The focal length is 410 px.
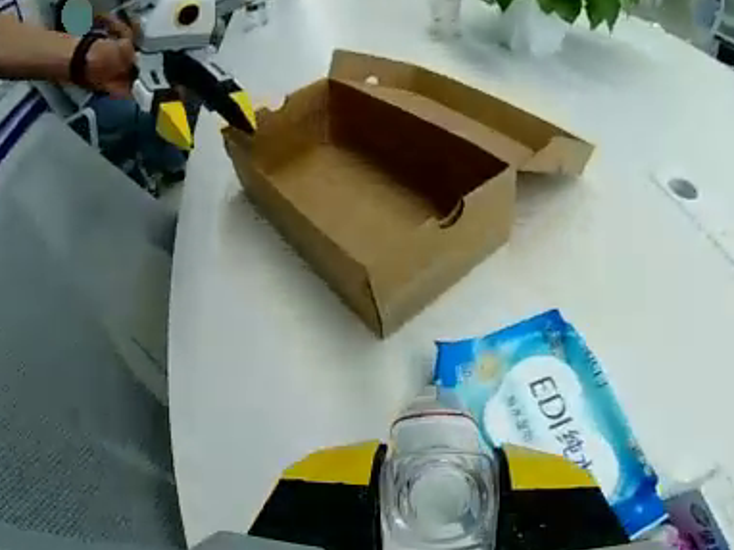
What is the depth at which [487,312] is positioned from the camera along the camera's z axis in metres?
0.33

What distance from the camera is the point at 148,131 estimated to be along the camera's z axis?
169.6 cm

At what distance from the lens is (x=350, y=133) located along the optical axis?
501 millimetres

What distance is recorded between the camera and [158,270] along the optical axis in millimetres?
434

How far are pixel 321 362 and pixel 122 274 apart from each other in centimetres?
24.6

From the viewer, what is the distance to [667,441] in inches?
8.79

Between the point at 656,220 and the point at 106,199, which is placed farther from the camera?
the point at 106,199

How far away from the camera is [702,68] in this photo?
0.59 meters

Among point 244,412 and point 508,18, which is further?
point 508,18

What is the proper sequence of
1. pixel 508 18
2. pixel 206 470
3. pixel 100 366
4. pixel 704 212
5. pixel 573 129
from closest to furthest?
pixel 206 470 → pixel 100 366 → pixel 704 212 → pixel 573 129 → pixel 508 18

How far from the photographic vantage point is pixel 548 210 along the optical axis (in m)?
0.39

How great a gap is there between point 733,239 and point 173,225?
0.67 meters

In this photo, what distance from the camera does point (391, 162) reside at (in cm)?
45.9

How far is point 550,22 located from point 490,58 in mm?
140

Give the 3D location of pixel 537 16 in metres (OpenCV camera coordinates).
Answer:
(0.290, -0.470, 0.580)

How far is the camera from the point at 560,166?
1.128 feet

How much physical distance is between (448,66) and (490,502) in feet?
2.32

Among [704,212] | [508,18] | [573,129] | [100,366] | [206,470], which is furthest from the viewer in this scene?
[508,18]

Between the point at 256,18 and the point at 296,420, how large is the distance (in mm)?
1192

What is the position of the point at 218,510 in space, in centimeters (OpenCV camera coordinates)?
(-11.9, 17.5, 25.6)

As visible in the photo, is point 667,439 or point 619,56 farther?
point 619,56

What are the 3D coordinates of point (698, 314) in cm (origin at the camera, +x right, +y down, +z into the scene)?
(29.6, 4.1, 27.8)

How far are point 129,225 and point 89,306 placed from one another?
130 millimetres
